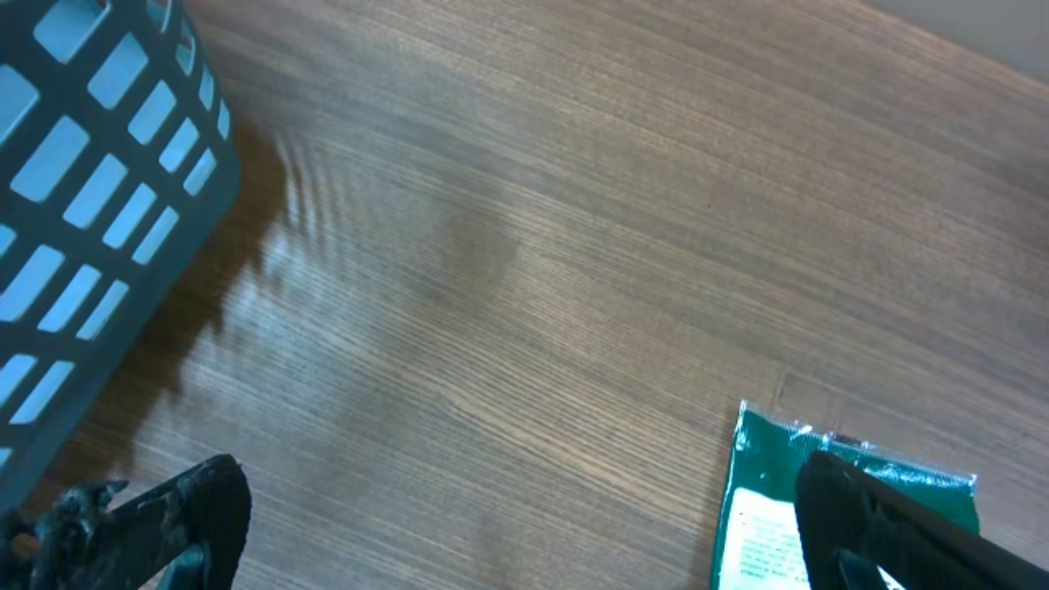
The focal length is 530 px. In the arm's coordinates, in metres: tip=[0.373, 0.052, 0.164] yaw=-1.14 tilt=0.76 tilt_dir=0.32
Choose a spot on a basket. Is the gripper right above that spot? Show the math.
Basket: pixel (118, 158)
Where the gripper would land: (487, 470)
Offset right in the picture ≈ -0.135 m
Offset up in the picture ≈ 0.105 m
Picture right, in the arm's axes = (cos(yaw), sin(yaw)) = (cos(-1.14), sin(-1.14)) = (0.418, -0.909)
Picture up, in the arm's axes = (-sin(yaw), cos(yaw)) = (0.909, 0.418)
Move = offset right * picture right + offset up * picture up = -0.135 * (0.418, -0.909) + 0.105 * (0.909, 0.418) = (0.039, 0.167) m
New position = tip + move = (0.373, 0.052) + (0.039, 0.167) = (0.412, 0.219) m
Length of the move = sqrt(0.039^2 + 0.167^2) = 0.171 m
Lined up (within 0.02 m)? 0.171 >= 0.02, so no
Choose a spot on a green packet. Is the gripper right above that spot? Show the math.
Green packet: pixel (759, 562)
Where the gripper would land: (487, 470)
Offset right in the picture ≈ 0.133 m
Offset up in the picture ≈ -0.043 m
Picture right, in the arm's axes = (cos(yaw), sin(yaw)) = (cos(-1.14), sin(-1.14)) = (0.418, -0.909)
Picture up, in the arm's axes = (-sin(yaw), cos(yaw)) = (0.909, 0.418)
Move = offset right * picture right + offset up * picture up = 0.133 * (0.418, -0.909) + (-0.043) * (0.909, 0.418) = (0.017, -0.139) m
New position = tip + move = (0.373, 0.052) + (0.017, -0.139) = (0.390, -0.087) m
Length of the move = sqrt(0.017^2 + (-0.139)^2) = 0.140 m
Lined up (within 0.02 m)? 0.140 >= 0.02, so no
